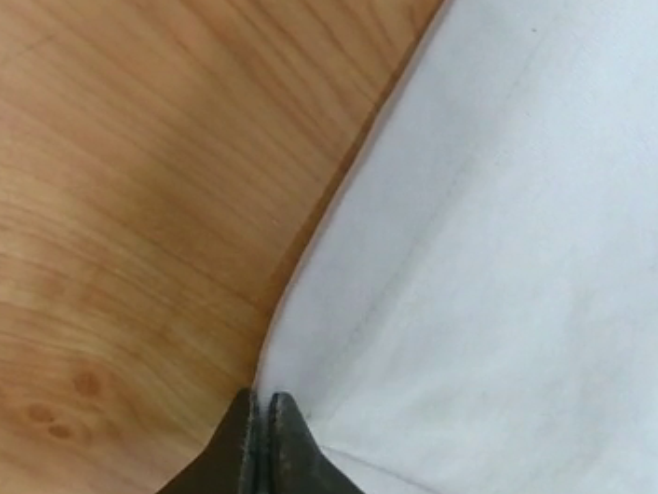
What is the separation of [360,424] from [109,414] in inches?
2.12

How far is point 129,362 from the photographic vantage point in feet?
0.46

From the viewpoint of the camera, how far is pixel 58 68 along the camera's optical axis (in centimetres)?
12.3

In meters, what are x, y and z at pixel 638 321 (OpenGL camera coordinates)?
(0.073, -0.018, -0.177)

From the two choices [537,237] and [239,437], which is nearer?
[239,437]

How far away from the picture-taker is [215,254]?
0.457ft

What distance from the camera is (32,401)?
0.442ft

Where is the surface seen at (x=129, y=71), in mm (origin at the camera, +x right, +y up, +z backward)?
(-35, 30, -127)

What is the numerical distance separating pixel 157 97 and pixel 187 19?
0.01m

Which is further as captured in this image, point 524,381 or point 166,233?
point 524,381

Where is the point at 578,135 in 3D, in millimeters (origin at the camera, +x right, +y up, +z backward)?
(51, 23, -158)

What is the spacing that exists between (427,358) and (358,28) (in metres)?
0.07

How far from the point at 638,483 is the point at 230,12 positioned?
0.15m

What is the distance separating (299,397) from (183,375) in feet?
0.08

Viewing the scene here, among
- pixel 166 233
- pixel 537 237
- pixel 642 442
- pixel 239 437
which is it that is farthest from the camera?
pixel 642 442

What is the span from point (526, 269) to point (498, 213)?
1.5 cm

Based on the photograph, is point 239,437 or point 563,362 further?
point 563,362

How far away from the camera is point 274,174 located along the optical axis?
0.457ft

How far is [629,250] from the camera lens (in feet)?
0.56

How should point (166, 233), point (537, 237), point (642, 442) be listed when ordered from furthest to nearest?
point (642, 442), point (537, 237), point (166, 233)

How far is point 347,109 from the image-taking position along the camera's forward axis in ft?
0.46

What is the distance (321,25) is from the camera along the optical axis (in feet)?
0.45

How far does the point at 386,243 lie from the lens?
150 millimetres
